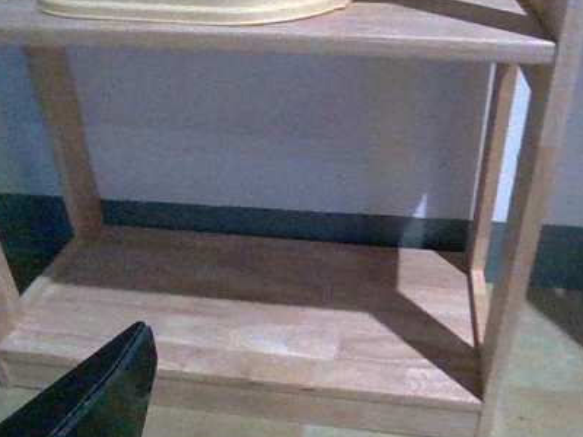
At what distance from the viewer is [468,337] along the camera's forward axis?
0.715m

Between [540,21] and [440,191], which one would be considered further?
[440,191]

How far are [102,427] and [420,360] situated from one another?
0.647m

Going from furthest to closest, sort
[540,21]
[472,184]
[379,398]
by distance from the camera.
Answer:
1. [472,184]
2. [379,398]
3. [540,21]

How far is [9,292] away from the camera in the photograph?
0.734m

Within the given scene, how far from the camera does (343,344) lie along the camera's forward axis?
718mm

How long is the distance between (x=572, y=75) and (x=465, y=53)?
0.268ft

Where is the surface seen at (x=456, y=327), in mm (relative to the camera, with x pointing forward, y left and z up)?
(731, -213, -139)

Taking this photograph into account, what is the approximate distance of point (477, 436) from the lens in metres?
0.655

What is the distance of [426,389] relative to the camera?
2.130 ft

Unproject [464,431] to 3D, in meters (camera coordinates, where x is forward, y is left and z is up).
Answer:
(0.658, -0.201, -0.248)

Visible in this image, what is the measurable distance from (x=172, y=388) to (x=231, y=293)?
155 millimetres

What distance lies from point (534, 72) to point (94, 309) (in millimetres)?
613

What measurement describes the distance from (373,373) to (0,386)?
0.480 m

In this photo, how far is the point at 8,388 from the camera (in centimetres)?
76.3

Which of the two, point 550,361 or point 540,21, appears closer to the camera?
point 540,21

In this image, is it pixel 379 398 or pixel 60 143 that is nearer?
pixel 379 398

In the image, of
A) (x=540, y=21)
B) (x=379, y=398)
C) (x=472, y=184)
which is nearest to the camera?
(x=540, y=21)

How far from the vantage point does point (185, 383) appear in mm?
702

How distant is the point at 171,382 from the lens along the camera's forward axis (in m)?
0.705

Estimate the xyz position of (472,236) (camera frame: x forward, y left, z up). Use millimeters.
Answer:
(814, -259, -26)

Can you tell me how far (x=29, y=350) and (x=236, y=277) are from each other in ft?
0.908

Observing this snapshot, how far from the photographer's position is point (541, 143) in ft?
1.481
